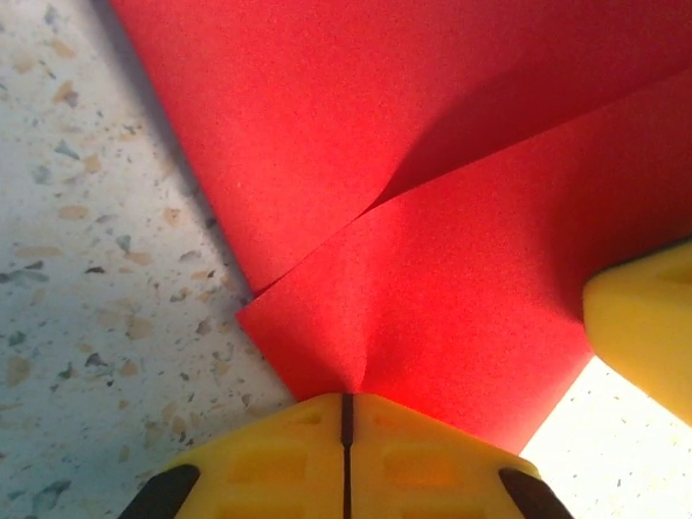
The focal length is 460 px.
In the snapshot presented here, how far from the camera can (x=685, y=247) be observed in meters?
0.063

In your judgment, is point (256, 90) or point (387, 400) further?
point (387, 400)

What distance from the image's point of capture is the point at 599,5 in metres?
0.071

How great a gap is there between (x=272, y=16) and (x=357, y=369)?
0.061 meters

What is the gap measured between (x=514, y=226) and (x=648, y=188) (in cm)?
2.2

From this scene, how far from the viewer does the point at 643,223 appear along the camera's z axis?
7.7 centimetres

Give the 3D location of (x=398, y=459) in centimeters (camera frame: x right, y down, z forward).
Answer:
(0.8, 3.0, 6.9)

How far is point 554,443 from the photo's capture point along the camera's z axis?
0.142 m

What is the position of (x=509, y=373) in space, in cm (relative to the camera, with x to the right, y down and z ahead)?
(3.2, 2.2, 8.9)

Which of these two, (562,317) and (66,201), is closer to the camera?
(66,201)

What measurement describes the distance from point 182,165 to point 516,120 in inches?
2.13

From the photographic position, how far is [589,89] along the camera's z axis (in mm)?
74

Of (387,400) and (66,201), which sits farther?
(387,400)

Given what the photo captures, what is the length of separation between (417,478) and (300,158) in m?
0.052

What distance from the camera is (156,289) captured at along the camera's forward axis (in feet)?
0.230

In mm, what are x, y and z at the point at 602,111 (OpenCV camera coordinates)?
(42, -24, 73)

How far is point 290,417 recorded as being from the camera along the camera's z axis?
0.255 feet

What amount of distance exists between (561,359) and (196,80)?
8.1 centimetres

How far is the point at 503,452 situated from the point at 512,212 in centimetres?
3.9

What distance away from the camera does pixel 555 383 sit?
0.092 m

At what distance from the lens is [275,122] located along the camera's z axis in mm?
67
